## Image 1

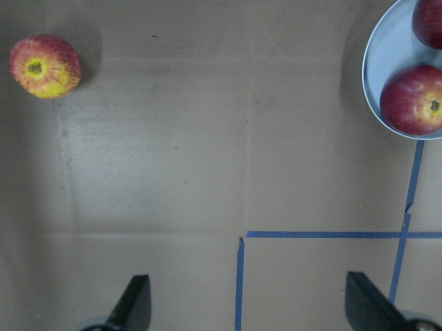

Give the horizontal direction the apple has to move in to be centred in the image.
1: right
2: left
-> 1
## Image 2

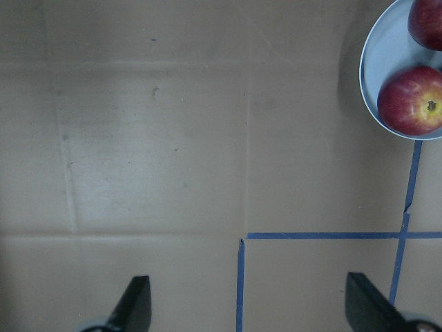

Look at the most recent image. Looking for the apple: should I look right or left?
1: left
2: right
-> 2
